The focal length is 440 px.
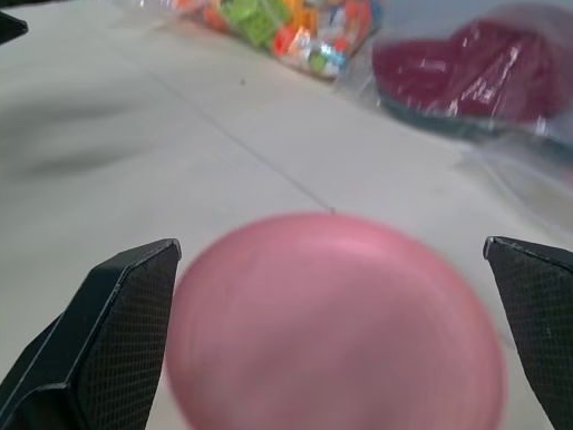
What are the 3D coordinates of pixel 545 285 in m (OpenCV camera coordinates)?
(0.048, 0.013, 0.082)

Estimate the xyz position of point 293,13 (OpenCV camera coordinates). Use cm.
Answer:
(0.8, -23.9, 52.7)

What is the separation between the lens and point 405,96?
47.6cm

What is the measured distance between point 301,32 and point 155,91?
18.4cm

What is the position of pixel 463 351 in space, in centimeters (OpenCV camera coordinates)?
(10.0, 7.7, 25.1)

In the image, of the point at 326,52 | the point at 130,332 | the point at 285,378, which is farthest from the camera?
the point at 326,52

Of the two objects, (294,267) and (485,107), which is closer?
(294,267)

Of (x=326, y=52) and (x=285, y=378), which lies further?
(x=326, y=52)

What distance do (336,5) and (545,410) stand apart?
540mm

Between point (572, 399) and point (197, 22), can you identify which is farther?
point (197, 22)

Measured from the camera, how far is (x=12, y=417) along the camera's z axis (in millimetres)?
52

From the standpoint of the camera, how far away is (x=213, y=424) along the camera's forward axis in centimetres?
20.4

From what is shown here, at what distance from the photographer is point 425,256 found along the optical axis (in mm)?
299

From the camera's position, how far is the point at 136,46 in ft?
1.861

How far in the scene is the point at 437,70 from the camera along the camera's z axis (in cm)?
46.6

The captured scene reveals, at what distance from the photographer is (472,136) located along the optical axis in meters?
0.448

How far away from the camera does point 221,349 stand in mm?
240

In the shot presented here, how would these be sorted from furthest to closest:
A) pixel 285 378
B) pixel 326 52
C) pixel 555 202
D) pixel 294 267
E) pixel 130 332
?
pixel 326 52, pixel 555 202, pixel 294 267, pixel 285 378, pixel 130 332

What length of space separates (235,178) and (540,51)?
0.312 meters

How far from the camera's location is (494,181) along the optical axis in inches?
15.93

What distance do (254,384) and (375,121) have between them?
342mm

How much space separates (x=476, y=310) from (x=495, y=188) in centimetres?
16.6
